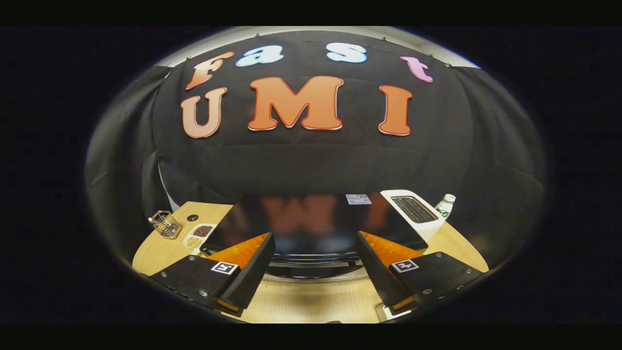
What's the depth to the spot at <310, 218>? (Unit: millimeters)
It's 281 millimeters away.
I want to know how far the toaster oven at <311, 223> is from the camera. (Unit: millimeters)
The camera is 263 millimeters from the toaster oven at <311, 223>.
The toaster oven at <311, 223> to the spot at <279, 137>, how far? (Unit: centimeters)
~52.3 centimeters
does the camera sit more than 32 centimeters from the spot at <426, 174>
yep
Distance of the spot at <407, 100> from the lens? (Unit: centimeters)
That's 56.1 centimeters.
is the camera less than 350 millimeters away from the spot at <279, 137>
nope
